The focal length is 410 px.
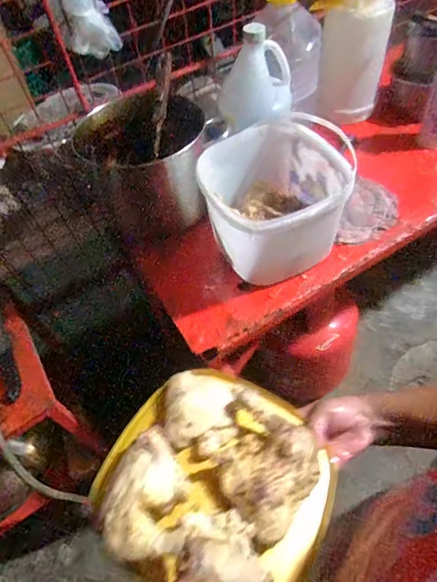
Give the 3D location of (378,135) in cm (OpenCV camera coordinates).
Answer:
(34.4, -33.6, 86.8)

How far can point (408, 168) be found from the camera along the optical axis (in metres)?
0.88

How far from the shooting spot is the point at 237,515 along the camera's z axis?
370 mm

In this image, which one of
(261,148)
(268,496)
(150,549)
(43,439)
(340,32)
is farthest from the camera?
(43,439)

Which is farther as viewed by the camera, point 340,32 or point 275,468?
point 340,32

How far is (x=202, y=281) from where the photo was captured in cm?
92.0

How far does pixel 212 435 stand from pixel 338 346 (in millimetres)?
686

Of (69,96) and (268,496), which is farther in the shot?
(69,96)

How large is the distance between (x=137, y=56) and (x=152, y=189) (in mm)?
276

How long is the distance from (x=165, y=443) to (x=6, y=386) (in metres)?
0.57

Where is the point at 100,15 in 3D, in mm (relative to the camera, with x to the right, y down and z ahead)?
(-219, -510, 744)

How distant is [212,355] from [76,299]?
430 mm

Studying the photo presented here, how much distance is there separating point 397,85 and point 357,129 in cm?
11.2

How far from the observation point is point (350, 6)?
74.6cm

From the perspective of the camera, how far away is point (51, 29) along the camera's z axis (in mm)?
723

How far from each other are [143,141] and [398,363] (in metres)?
1.10

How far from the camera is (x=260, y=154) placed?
0.73 m

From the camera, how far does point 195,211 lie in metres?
0.82

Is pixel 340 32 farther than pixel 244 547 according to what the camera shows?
Yes

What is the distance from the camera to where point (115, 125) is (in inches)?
31.14

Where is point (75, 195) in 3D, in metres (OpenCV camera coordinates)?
(-0.355, -0.238, 1.005)

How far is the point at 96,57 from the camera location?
0.79 meters

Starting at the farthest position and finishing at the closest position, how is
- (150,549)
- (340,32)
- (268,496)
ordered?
(340,32) → (268,496) → (150,549)
